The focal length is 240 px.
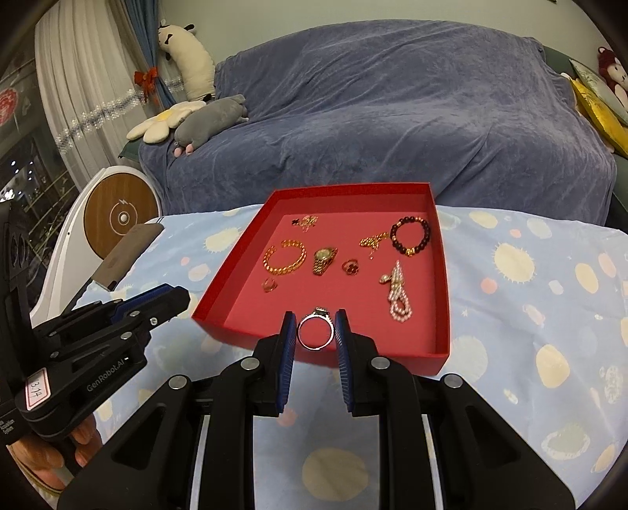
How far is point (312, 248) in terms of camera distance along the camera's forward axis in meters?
0.327

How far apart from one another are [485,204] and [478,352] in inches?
25.13

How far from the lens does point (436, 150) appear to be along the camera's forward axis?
610mm

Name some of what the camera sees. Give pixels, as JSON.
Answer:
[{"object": "stone", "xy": [315, 332]}]

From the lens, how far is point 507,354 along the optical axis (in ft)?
0.523

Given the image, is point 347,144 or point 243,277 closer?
point 243,277

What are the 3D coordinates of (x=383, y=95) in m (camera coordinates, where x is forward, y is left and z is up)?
(0.840, -0.295, 0.681)

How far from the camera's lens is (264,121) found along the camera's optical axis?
1017 millimetres

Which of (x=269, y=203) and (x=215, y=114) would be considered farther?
(x=215, y=114)

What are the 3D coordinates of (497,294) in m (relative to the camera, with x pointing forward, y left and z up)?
(0.202, -0.196, -0.042)

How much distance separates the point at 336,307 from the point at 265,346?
16.5cm

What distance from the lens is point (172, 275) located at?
0.356 meters

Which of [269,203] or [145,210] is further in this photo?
[145,210]

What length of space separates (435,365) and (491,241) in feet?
0.678

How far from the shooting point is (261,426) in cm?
17.4

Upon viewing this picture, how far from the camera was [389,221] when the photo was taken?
329 millimetres

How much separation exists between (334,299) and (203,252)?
0.808ft

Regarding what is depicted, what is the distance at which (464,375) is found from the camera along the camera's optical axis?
164 millimetres
